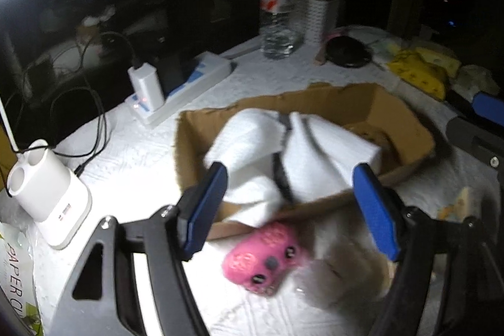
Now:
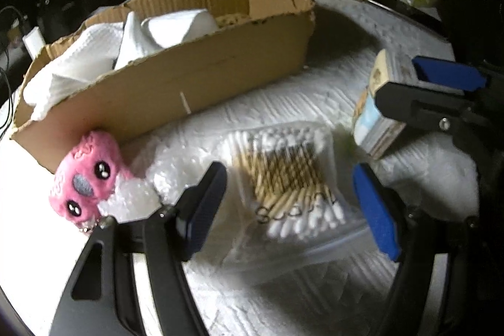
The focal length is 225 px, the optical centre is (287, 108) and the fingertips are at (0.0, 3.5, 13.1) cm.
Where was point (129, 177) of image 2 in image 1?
[309, 257]
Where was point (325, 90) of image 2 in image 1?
[420, 195]
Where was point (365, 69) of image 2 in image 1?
[444, 178]
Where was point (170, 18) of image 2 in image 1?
[340, 138]
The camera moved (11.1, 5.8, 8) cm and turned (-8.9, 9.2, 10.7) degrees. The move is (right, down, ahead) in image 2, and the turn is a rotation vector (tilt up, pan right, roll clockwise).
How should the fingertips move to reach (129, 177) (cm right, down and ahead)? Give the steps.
Same point in image 1: (309, 257)
Lens distortion: too large to triangulate
Depth ≈ 11.2 cm
Right of the camera ≈ -10.0 cm
Down from the camera ≈ 4.4 cm
Offset = (right, down, depth) - fingertips = (-10.0, 4.4, 11.2) - (0.0, 3.5, 13.1) = (-10.0, 0.9, -1.9) cm
Between the fingers? no
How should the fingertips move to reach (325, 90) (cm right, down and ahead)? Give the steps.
Same point in image 1: (420, 195)
Lens distortion: too large to triangulate
Depth ≈ 19.7 cm
Right of the camera = (x - centre x) * depth / focal length = (325 - 287) * 19.7 / 225 = 3.3 cm
Down from the camera = (y - centre y) * depth / focal length = (90 - 108) * 19.7 / 225 = -1.6 cm
Offset = (right, down, depth) - fingertips = (3.3, -1.6, 19.7) - (0.0, 3.5, 13.1) = (3.3, -5.1, 6.6) cm
Between the fingers? no
